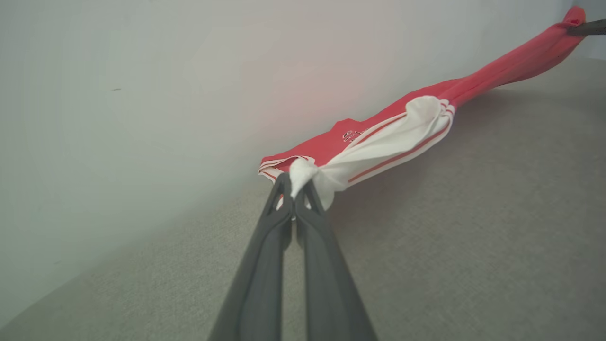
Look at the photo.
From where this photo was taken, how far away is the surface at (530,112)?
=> Estimated at 0.310 m.
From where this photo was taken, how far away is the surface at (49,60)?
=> Estimated at 0.291 m.
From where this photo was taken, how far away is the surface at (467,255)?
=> Estimated at 0.184 m.
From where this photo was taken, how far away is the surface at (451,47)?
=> Estimated at 0.540 m.
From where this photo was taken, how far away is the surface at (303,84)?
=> Estimated at 0.442 m.
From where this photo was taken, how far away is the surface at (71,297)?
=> Estimated at 0.256 m.
